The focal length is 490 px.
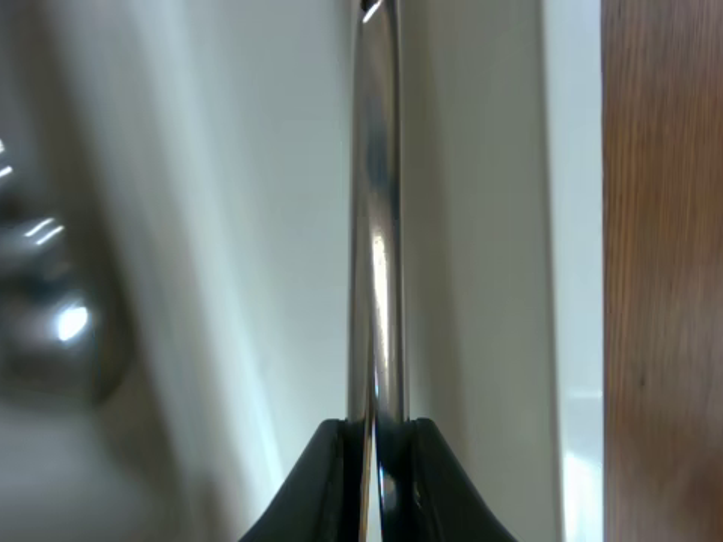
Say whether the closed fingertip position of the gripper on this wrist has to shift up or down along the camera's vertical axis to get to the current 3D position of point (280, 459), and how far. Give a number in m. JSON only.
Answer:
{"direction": "down", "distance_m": 0.033}

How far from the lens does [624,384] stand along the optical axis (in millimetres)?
209

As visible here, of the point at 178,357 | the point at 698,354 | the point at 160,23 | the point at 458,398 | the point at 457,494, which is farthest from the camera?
the point at 698,354

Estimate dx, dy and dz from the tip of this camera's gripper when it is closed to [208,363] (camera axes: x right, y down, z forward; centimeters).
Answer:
(-5.2, -0.4, 6.5)

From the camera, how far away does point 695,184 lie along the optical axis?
19.4cm

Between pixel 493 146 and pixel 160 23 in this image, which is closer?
pixel 160 23

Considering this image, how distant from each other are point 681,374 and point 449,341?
12.1cm

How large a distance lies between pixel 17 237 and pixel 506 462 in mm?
191

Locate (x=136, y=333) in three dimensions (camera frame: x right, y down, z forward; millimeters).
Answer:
(-68, 19, 152)

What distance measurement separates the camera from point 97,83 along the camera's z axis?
13.5 centimetres

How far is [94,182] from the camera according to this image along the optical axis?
140mm

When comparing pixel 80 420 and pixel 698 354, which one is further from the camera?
pixel 698 354

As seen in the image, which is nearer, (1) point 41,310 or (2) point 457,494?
(2) point 457,494

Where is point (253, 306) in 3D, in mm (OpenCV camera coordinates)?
(-35, 12, 160)

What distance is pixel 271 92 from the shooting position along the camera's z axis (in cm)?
14.7

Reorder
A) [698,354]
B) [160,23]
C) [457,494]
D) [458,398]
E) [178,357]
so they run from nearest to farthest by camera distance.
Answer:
[457,494], [160,23], [178,357], [458,398], [698,354]

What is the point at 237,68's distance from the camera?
0.471 ft

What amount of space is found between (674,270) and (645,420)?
0.07m

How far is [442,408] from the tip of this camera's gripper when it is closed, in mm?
98

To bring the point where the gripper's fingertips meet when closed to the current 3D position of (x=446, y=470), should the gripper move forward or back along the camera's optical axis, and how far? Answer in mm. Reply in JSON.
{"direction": "back", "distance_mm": 25}

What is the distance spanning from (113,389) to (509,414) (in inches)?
5.72

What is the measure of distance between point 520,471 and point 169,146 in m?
0.18

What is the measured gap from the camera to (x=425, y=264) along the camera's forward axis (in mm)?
172

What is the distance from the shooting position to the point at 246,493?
173mm

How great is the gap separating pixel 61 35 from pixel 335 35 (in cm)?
7.3

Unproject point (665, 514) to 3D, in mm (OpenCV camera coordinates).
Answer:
(151, 121, 235)

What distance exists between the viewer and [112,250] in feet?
0.48
